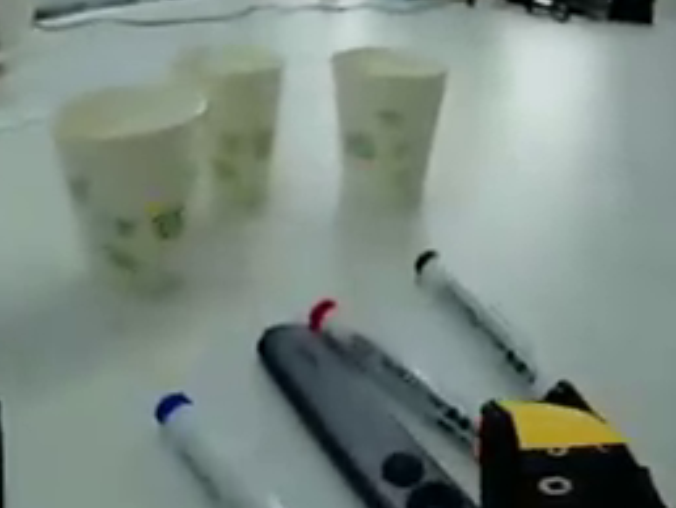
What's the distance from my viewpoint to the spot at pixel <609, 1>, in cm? 116.7 cm.
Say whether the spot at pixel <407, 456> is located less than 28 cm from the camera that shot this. Yes
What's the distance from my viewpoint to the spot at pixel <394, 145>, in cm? The spot at pixel <394, 145> sits about 30.7 cm away.
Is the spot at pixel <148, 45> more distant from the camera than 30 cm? Yes
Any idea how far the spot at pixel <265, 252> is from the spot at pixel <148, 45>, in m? Best guess: 0.563 m.
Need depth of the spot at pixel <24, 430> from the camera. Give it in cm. 16.9 cm.
